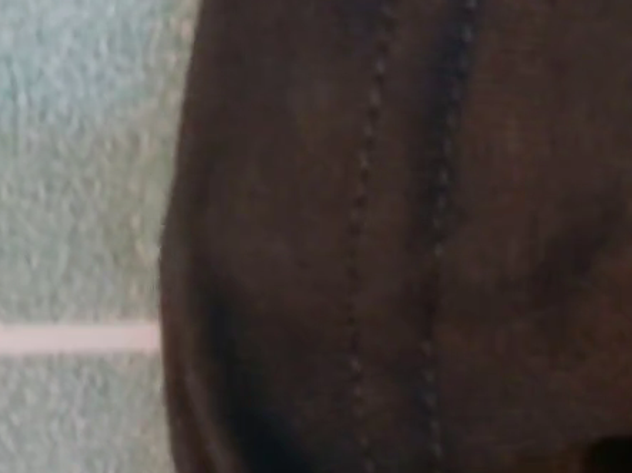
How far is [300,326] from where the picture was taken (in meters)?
0.109

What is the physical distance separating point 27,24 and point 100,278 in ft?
0.075

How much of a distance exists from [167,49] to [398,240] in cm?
2.5

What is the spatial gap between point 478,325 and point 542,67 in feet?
0.072

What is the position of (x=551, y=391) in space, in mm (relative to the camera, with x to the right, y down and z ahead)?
(20, 13, 111)

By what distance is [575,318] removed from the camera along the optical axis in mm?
110

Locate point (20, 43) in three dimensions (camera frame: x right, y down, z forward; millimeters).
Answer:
(-25, -16, 106)

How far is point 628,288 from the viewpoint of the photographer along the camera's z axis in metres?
0.109

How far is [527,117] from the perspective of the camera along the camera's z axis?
0.108 meters

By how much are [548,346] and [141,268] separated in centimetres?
3.5

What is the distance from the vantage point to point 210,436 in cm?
11.0

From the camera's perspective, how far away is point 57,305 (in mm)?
112

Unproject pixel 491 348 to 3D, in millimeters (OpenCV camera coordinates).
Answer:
(15, 9, 110)

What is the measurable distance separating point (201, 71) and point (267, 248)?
0.016 metres

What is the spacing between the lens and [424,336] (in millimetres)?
110

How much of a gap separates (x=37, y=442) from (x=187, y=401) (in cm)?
1.5

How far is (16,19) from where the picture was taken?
106 mm

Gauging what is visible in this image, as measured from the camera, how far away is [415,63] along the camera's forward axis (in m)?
0.106
